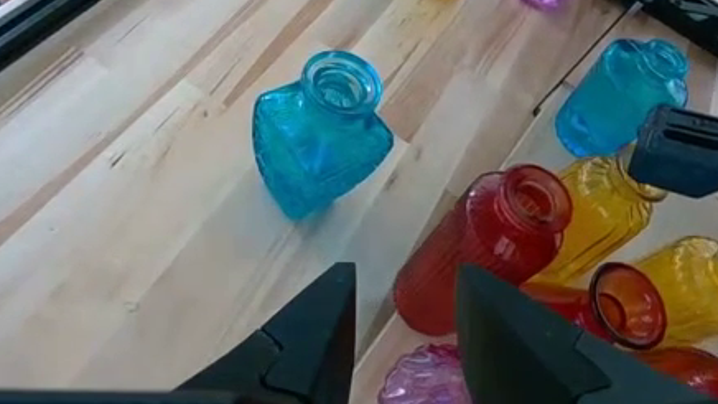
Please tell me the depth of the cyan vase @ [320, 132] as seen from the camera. 30.6 cm
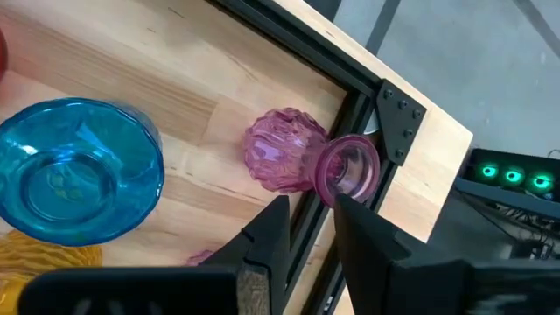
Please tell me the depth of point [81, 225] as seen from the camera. 11.1 cm
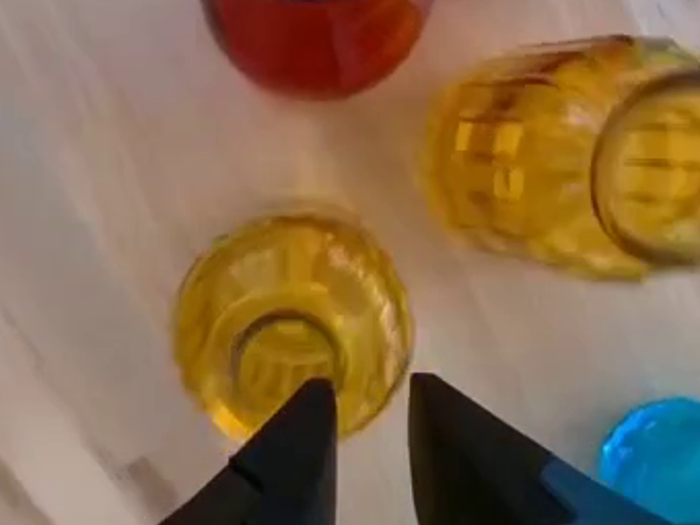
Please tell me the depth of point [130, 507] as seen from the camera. 29.6 cm
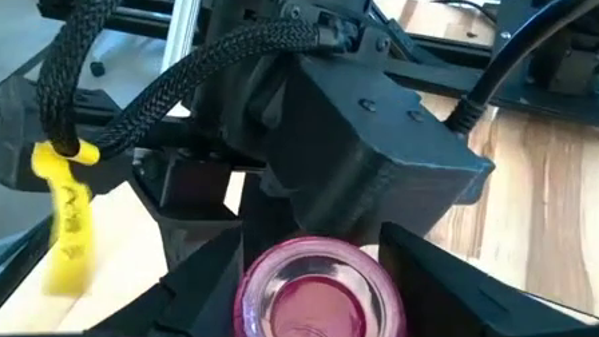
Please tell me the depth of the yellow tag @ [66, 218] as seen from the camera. 9.8 cm
